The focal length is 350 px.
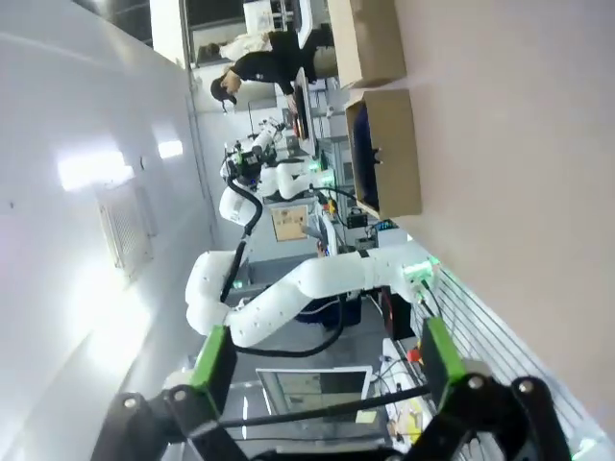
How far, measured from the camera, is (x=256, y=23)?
412.3 centimetres

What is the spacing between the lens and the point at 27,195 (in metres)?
1.51

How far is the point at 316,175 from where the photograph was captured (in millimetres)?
2481

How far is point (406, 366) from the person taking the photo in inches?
39.45

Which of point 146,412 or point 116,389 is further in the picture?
point 116,389

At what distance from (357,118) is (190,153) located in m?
4.95

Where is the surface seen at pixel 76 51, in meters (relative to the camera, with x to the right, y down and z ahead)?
(-1.787, -1.420, 1.969)

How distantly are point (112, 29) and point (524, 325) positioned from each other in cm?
372.8

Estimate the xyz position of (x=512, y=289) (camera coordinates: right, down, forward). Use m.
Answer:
(0.252, 0.066, 0.373)

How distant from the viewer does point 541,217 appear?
304mm

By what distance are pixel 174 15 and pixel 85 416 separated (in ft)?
18.34

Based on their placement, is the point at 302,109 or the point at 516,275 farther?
the point at 302,109

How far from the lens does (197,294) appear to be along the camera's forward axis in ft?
3.22

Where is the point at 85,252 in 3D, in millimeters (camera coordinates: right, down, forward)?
(-1556, 113, 2062)

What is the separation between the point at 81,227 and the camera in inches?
80.79

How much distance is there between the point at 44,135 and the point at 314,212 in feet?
7.91

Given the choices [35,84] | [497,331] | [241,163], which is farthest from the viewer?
[35,84]

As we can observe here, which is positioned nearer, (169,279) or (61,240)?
(61,240)

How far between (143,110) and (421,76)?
11.982 ft

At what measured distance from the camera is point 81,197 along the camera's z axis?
2.09 meters

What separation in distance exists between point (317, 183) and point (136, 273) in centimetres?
179.0

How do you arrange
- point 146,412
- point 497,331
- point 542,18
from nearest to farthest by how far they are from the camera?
point 146,412 < point 542,18 < point 497,331

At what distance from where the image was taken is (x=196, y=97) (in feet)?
17.88
